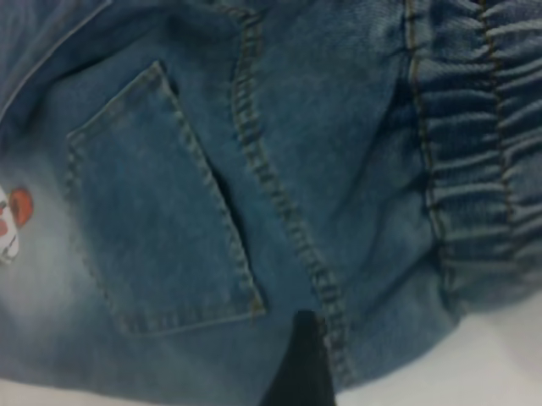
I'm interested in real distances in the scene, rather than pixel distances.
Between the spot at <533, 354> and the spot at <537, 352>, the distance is 0.2 cm.
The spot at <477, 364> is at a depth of 19.8 cm.
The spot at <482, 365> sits 19.8 cm from the camera.
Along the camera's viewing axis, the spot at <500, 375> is 19.4 cm out.
